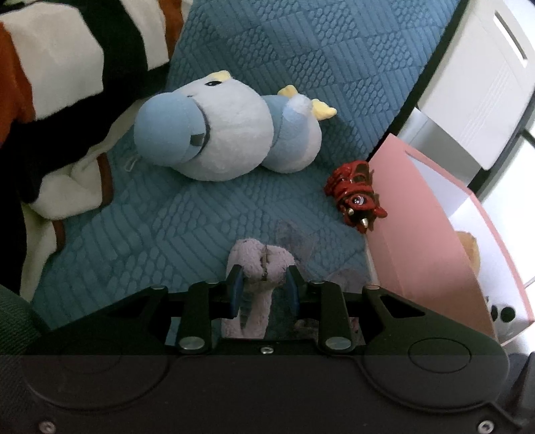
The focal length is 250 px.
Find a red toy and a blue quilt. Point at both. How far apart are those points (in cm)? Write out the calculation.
Red toy: pixel (354, 193), depth ≈ 33.7 cm
Blue quilt: pixel (301, 60), depth ≈ 32.0 cm
Difference in the image plane ≈ 21.0 cm
Depth difference = 33.7 - 32.0 = 1.7 cm
Distance = √(difference in the image plane² + depth difference²) = √(21.0² + 1.7²) = 21.1 cm
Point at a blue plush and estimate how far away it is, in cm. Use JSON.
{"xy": [217, 130], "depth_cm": 22.4}
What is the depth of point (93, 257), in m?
0.18
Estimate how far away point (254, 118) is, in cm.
24.6
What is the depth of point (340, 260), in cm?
29.6
